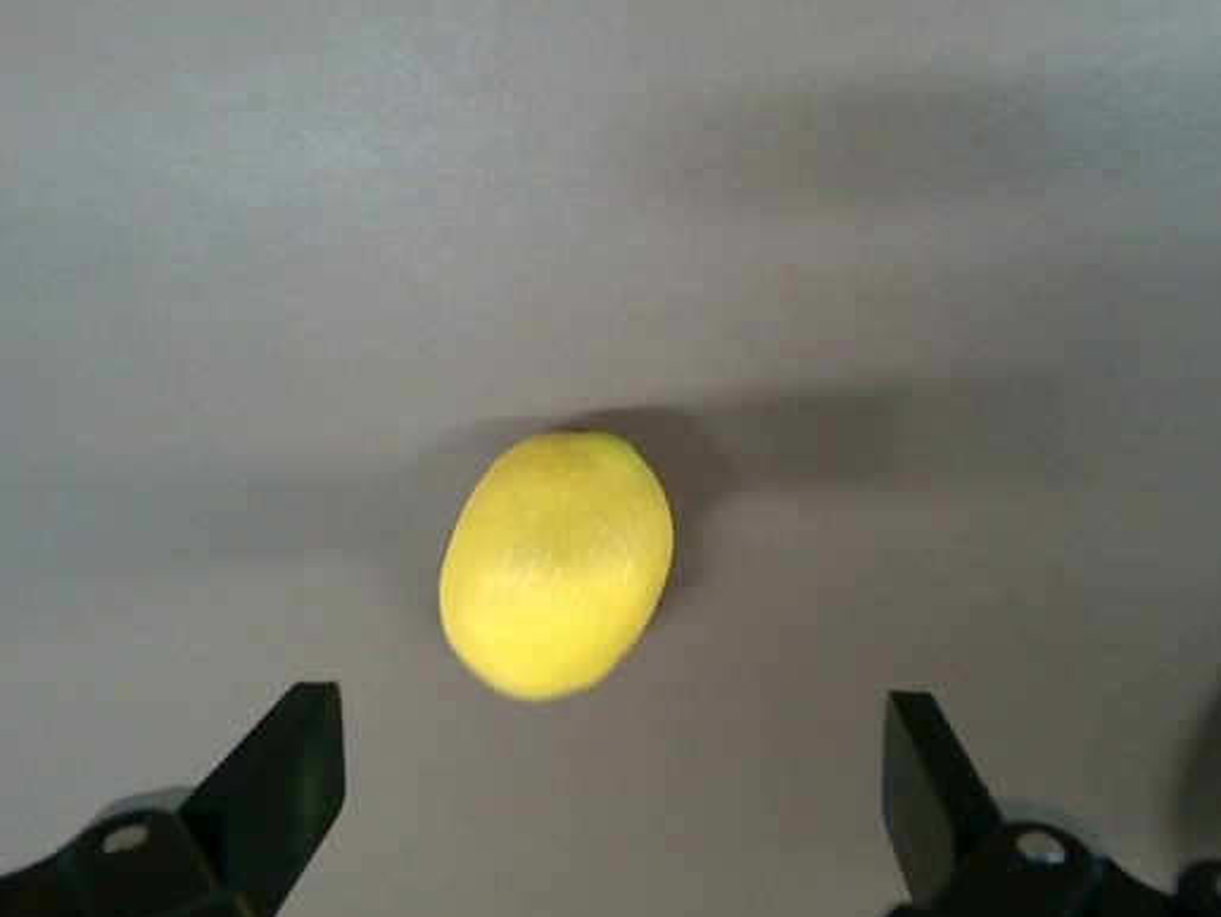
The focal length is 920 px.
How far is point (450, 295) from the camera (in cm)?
28.8
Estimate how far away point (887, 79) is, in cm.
27.2
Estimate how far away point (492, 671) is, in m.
0.256
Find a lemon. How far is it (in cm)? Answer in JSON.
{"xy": [559, 564], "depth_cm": 24.3}
